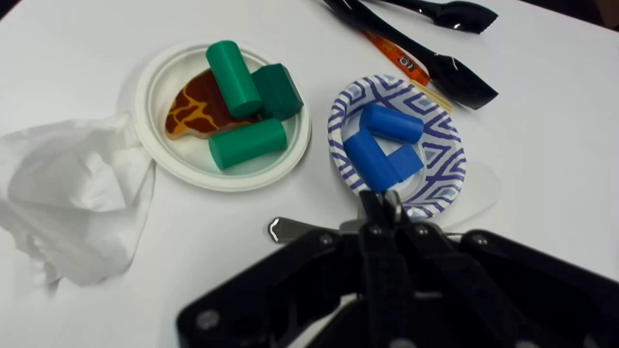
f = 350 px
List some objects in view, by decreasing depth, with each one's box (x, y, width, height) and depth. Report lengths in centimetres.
- black tongs: [381, 0, 117, 34]; 48.3 cm
- orange packet: [362, 31, 68, 55]; 42.9 cm
- black tongs: [324, 0, 174, 109]; 42.7 cm
- blue cube block: [387, 144, 38, 38]; 34.6 cm
- patterned paper bowl: [327, 75, 139, 144]; 34.4 cm
- green block: [251, 64, 53, 57]; 30.2 cm
- white paper plate: [133, 42, 178, 149]; 29.1 cm
- green block: [206, 41, 57, 77]; 28.9 cm
- green block: [209, 119, 78, 51]; 28.6 cm
- white crumpled napkin: [0, 114, 154, 171]; 23.2 cm

